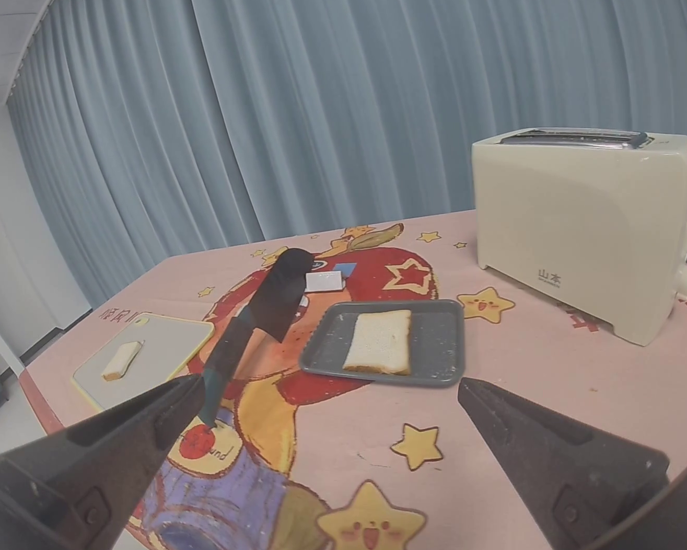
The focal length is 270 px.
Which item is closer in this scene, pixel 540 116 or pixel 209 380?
pixel 209 380

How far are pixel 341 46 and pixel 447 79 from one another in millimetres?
394

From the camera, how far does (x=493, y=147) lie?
24.8 cm

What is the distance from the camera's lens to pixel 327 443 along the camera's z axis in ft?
0.658

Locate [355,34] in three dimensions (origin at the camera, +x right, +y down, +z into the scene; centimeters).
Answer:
(5.1, -83.3, 73.7)

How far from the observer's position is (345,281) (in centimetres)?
41.2

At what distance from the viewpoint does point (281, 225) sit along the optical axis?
1242 millimetres

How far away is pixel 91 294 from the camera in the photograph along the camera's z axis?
2.431 metres

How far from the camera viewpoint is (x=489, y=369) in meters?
0.217

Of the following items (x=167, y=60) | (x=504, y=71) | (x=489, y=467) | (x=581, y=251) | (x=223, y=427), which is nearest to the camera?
(x=489, y=467)

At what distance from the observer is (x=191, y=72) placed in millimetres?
906

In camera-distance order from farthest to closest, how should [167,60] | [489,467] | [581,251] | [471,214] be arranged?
1. [167,60]
2. [471,214]
3. [581,251]
4. [489,467]

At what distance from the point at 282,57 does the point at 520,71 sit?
2.922ft

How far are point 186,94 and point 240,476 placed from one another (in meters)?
1.419

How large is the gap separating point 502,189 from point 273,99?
101.8 centimetres

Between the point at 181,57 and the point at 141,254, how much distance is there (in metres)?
1.395

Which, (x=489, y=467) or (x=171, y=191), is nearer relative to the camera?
(x=489, y=467)

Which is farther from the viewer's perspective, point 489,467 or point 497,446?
point 489,467

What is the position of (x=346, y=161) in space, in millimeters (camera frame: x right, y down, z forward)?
(13, -441, 1011)

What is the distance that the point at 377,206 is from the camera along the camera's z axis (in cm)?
108.8

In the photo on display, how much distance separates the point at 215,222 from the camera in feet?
4.388

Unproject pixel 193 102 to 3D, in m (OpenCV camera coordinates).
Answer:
(-0.687, -0.779, 0.994)

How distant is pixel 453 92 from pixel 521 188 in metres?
0.799
